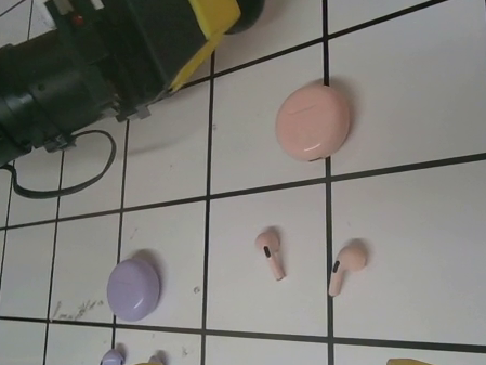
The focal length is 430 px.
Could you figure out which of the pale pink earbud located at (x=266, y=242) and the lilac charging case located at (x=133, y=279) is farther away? lilac charging case
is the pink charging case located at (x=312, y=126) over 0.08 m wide nope
